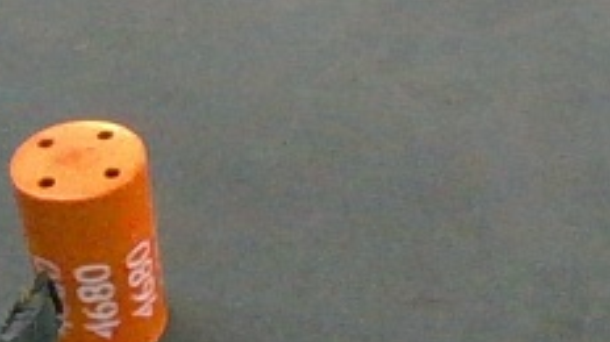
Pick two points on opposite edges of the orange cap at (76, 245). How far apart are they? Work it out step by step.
True size ≈ 4.1 cm
Opposite edges: (33, 256), (153, 227)
Size in pixels = √((153 - 33)² + (256 - 227)²) = 123 px
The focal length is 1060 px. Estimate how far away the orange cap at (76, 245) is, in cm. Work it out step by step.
Distance = focal length × true size / size in pixels = 1060 × 4.1 / 123 = 35.3 cm
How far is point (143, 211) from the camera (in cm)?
36.6
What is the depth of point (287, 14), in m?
0.64
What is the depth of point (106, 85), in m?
0.56
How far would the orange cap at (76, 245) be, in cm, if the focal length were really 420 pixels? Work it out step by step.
Distance = focal length × true size / size in pixels = 420 × 4.1 / 123 = 14.0 cm
